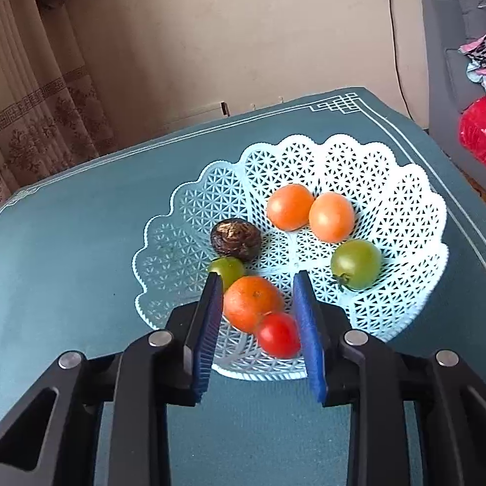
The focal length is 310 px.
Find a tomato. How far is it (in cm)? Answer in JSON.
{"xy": [355, 264], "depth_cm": 18.7}
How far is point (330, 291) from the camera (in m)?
0.207
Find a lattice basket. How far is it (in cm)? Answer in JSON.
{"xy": [399, 212], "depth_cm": 21.3}
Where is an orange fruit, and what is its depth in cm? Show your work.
Position in the image: (289, 203)
Opposite edges: (282, 230), (295, 184)
Apparent size = √((295 − 282)² + (230 − 184)²) = 48 px
Actual size ≈ 4.0 cm
Distance = focal length × actual size / apparent size = 310 × 4.0 / 48 = 25.8 cm
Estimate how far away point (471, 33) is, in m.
1.066
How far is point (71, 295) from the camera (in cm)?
26.5
